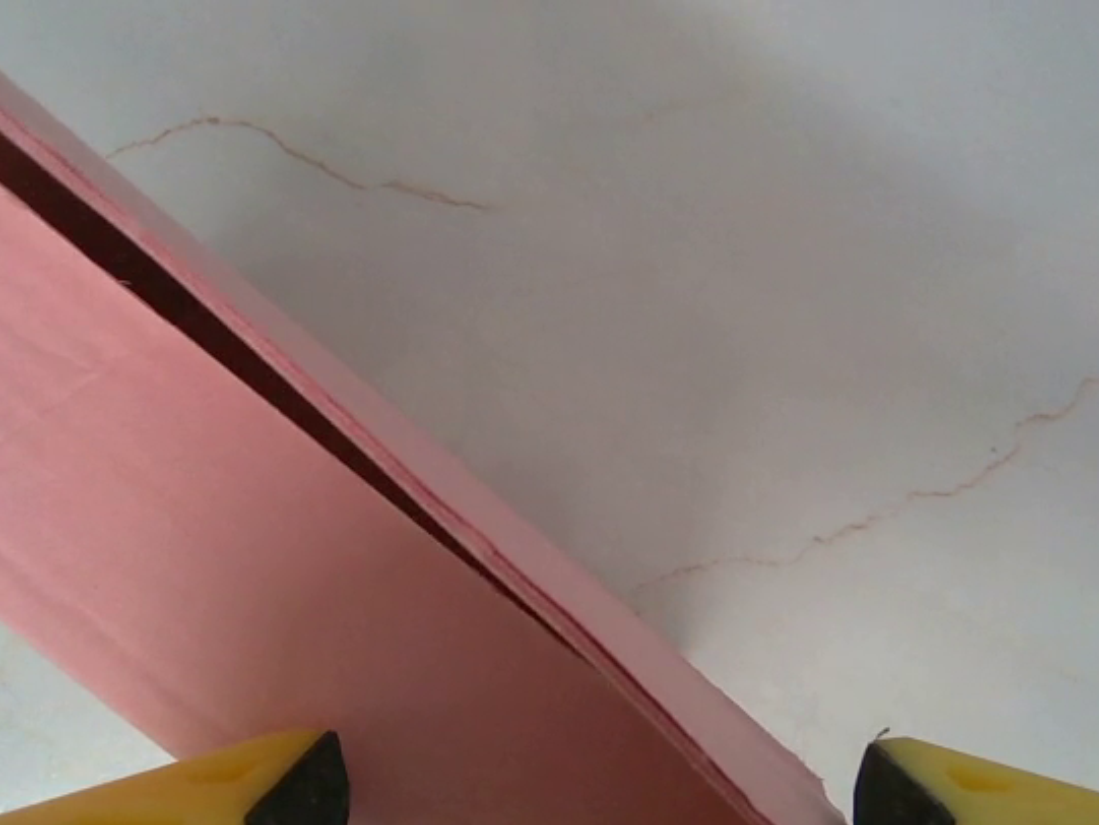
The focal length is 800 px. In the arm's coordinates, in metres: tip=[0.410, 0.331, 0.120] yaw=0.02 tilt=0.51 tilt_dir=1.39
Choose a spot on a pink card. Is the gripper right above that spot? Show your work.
Pink card: pixel (202, 517)
Where the gripper would land: (600, 773)
Offset right in the image: about -0.046 m
Offset up in the image: about 0.030 m
Image right, in the arm's axes = (cos(yaw), sin(yaw)) = (cos(0.02), sin(0.02)) = (1.000, 0.020)
Image up, in the arm's axes = (-sin(yaw), cos(yaw)) = (-0.020, 1.000)
Move = offset right * image right + offset up * image up = -0.046 * (1.000, 0.020) + 0.030 * (-0.020, 1.000) = (-0.047, 0.029) m
Target = tip + move = (0.410, 0.331) + (-0.047, 0.029) = (0.363, 0.360) m
Length of the move = sqrt((-0.047)^2 + 0.029^2) = 0.055 m
Lined up (within 0.02 m)? 0.055 >= 0.02, so no
